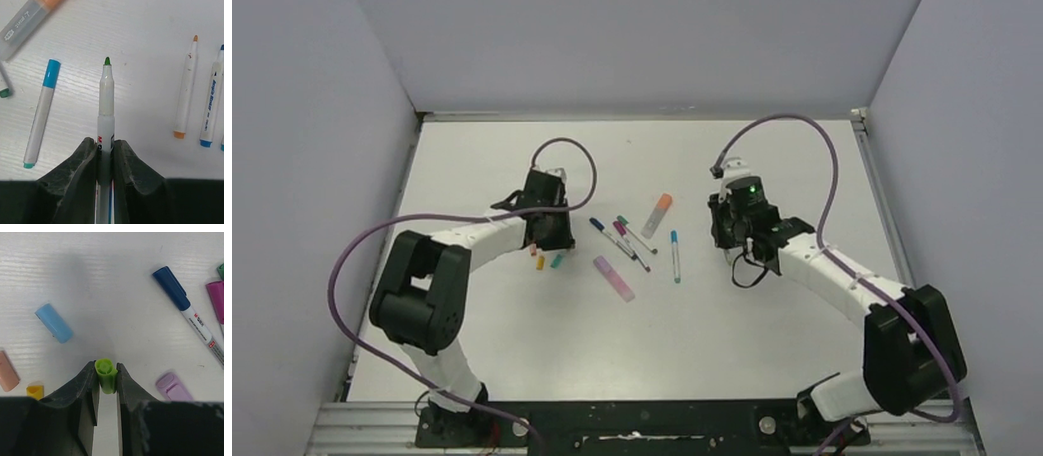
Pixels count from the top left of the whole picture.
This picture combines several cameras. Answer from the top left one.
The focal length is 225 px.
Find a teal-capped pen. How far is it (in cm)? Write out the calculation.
Location: (40, 114)
Opposite edges: (28, 168), (55, 60)
Apparent size = √((55 − 28)² + (168 − 60)²) = 111 px
Real size ≈ 12.4 cm
Depth = focal length × real size ÷ apparent size = 225 × 12.4 ÷ 111 = 25.1 cm
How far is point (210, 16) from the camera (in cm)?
24.4
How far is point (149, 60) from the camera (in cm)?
24.7
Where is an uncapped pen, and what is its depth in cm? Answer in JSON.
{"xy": [106, 100], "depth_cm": 13.0}
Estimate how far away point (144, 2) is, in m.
0.246
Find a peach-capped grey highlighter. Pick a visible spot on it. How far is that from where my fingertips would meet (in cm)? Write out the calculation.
Where the fingertips would meet: at (105, 143), depth ≈ 14.9 cm
Peach-capped grey highlighter: at (31, 17), depth ≈ 23.5 cm
Ahead = object depth − fingertip depth = 23.5 − 14.9 = 8.6 cm
Right of the fingertips ≈ -7.9 cm
Down from the fingertips ≈ -12.2 cm
Straight-line distance = √(ahead² + right² + down²) = √(8.6² + (-7.9)² + (-12.2)²) = 16.9 cm
